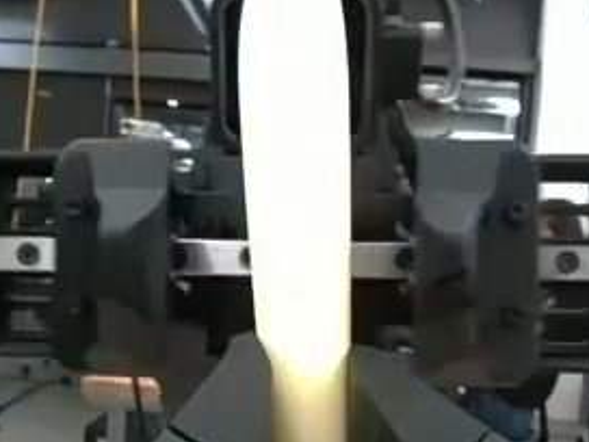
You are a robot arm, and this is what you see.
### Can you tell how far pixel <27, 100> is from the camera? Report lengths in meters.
about 4.681 meters

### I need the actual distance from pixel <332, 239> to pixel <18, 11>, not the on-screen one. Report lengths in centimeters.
about 514.1 centimeters

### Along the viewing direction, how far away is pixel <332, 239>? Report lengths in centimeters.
about 9.5 centimeters

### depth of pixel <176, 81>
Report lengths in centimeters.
about 469.2 centimeters

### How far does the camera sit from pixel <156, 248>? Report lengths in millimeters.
about 159 millimeters

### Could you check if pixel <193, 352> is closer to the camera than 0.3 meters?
yes

